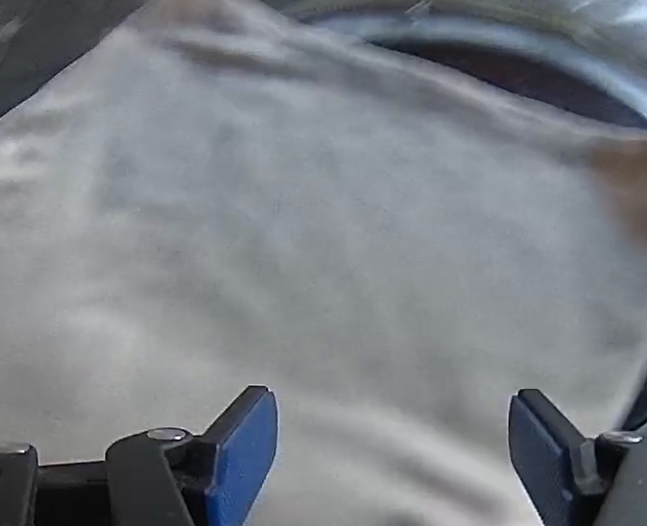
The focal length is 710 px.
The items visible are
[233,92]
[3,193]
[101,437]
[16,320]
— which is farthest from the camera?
[233,92]

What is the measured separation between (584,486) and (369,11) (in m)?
0.328

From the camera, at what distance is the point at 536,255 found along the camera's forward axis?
0.242 metres

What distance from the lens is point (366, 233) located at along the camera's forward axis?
255 millimetres

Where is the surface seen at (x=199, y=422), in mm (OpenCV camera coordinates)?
(-37, 47, 206)

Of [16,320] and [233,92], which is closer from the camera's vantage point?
[16,320]

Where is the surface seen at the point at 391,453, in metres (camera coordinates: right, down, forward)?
(0.018, 0.053, 0.194)

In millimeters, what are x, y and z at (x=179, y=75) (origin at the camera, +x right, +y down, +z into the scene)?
(-71, -90, 333)

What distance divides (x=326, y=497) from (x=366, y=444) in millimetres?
20

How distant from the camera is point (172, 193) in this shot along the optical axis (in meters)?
0.277

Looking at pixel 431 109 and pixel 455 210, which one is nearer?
pixel 455 210

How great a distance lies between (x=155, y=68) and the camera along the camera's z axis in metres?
0.336

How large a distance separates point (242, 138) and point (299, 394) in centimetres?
12.8

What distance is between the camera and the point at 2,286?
9.73 inches

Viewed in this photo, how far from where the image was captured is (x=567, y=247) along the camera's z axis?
0.799ft

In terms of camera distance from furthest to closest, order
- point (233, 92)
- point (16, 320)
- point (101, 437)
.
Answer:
point (233, 92) > point (16, 320) > point (101, 437)

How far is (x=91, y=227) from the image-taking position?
267 millimetres

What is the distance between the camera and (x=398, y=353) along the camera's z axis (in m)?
0.219

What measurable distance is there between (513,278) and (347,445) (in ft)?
0.273

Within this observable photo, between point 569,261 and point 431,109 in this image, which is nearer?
point 569,261

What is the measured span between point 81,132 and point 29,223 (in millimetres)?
54

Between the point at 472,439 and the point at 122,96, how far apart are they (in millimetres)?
226

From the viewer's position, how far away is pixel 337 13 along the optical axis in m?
0.369
